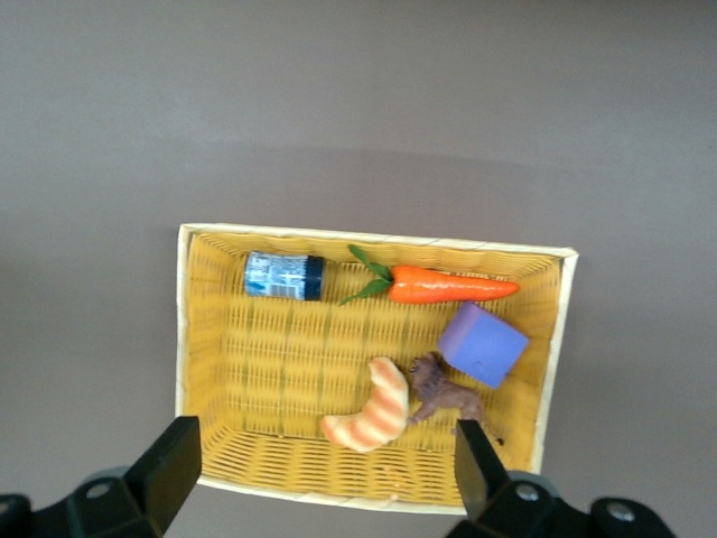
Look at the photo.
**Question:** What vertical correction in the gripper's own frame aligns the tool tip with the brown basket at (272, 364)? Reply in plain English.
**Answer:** In the tool frame, the vertical correction needed to align with the brown basket at (272, 364) is 0.088 m down.

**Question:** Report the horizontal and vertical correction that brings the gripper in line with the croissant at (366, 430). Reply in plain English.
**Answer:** Depth aside, aligning with the croissant at (366, 430) needs a move of 0.020 m right and 0.154 m down.

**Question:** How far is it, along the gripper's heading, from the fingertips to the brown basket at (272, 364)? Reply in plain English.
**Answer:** The gripper's remaining advance to be level with the brown basket at (272, 364) is 0.332 m.

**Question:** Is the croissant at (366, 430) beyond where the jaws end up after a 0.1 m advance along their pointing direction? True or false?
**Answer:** true

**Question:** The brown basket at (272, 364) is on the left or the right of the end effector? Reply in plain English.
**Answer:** With respect to the fingers, the brown basket at (272, 364) is located on the left.

